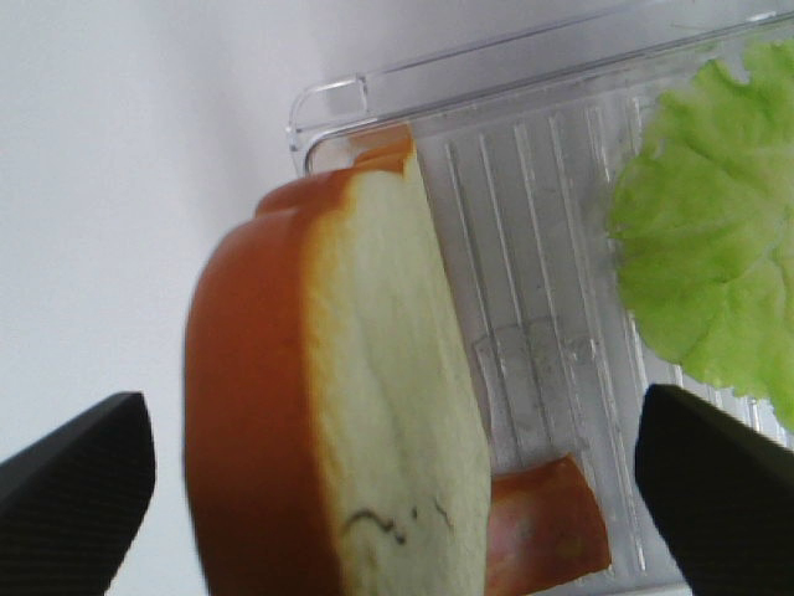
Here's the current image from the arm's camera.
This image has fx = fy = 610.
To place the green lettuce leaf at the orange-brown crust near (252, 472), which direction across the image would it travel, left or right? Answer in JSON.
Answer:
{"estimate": "left"}
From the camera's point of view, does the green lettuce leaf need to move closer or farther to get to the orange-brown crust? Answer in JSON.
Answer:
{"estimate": "closer"}
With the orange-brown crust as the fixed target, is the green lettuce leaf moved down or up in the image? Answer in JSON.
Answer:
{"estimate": "down"}
